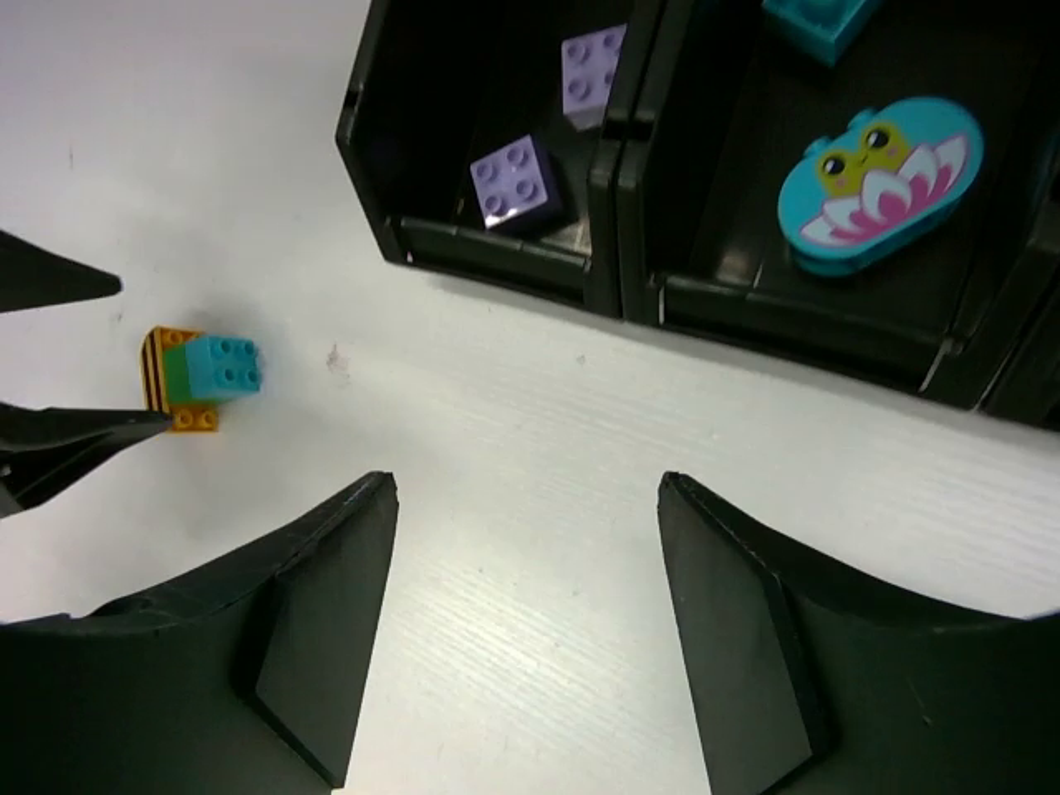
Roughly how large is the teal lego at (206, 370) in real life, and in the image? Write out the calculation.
Physical span: about 5.2 cm
Edge pixels: (164, 370), (259, 370)
Span in the image = 259 - 164 = 95 px
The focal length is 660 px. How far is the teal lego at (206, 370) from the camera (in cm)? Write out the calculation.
Distance from the camera = focal length * physical span / span in the image = 660 * 5.2 / 95 = 36.1 cm
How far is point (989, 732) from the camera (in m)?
0.046
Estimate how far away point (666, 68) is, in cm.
19.9
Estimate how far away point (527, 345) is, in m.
0.305
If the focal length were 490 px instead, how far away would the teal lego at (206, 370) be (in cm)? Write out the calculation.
Distance from the camera = focal length * physical span / span in the image = 490 * 5.2 / 95 = 26.8 cm
